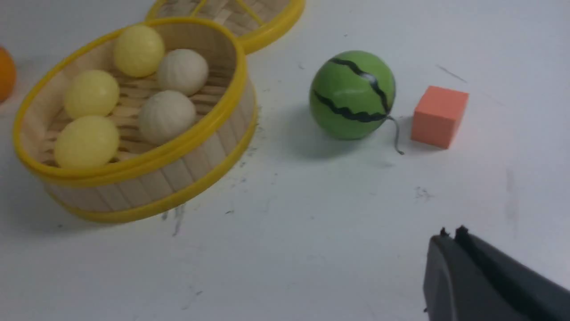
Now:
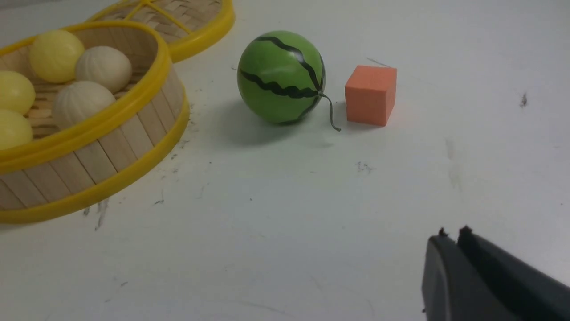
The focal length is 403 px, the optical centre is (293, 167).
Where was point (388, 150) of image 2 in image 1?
[452, 179]
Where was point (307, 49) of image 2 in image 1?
[381, 73]
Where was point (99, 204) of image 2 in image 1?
[176, 209]
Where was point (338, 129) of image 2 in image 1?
[401, 153]
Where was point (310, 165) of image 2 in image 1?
[373, 187]
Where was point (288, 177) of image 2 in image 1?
[352, 198]
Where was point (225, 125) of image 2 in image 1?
[291, 134]
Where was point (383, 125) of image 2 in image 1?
[446, 147]
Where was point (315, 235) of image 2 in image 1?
[375, 264]
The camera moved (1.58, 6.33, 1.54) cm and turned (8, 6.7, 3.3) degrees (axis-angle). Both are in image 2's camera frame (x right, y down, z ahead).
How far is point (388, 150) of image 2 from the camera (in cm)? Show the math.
Same point in image 1: (452, 179)
Lens distortion: small
Without the rotation = (452, 179) rotated by (-8, -6.7, -3.3) degrees = (403, 227)
Parallax in y = 227 - 150 = 77 px
Pixels from centre = 227 - 167 = 60 px
Depth = (focal length * move down - pixels from centre * move ahead) / parallax = (403 * 6.33 - 60 * 1.54) / 77 = (2550.99 - 92.4) / 77 = 2458.59 / 77 = 31.9 cm
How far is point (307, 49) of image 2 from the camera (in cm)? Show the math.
Same point in image 1: (381, 73)
Lens distortion: small
Without the rotation = (381, 73) rotated by (-8, -6.7, -3.3) degrees = (327, 129)
Parallax in y = 129 - 49 = 80 px
Pixels from centre = 129 - 167 = -38 px
Depth = (focal length * move down - pixels from centre * move ahead) / parallax = (403 * 6.33 - (-38) * 1.54) / 80 = (2550.99 - (-58.52)) / 80 = 2609.51 / 80 = 32.6 cm
